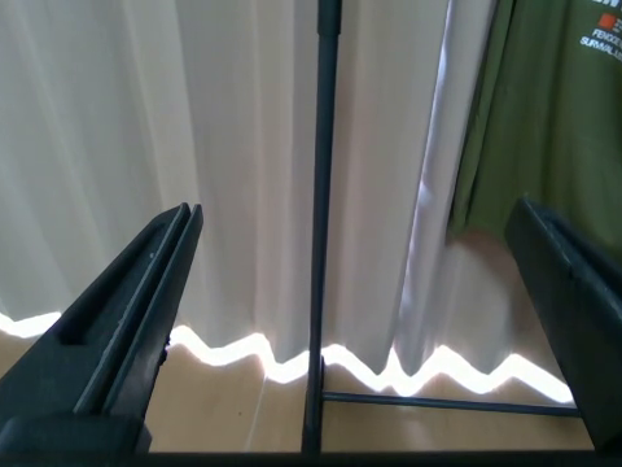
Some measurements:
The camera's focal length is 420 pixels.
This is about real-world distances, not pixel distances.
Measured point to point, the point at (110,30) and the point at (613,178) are 75 centimetres apart.
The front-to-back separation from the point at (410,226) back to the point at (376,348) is 18 centimetres.
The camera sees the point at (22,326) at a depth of 109 centimetres.
